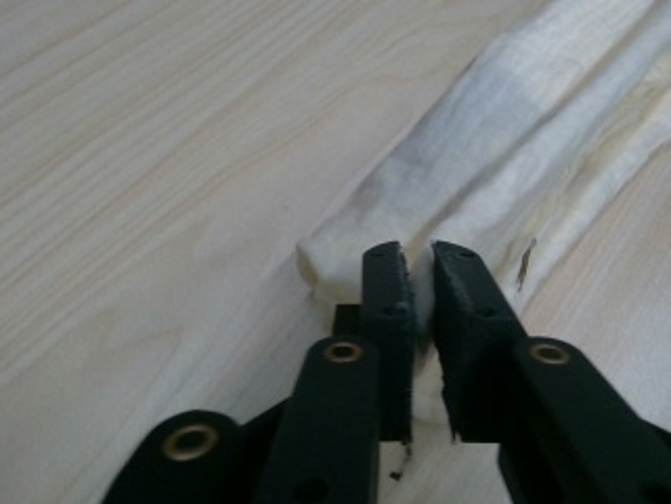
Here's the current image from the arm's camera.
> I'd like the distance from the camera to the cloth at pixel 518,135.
Maybe 14.2 cm.
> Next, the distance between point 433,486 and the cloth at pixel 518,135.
They're about 10.9 cm apart.
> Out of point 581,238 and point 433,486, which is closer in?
Point 433,486, I think.
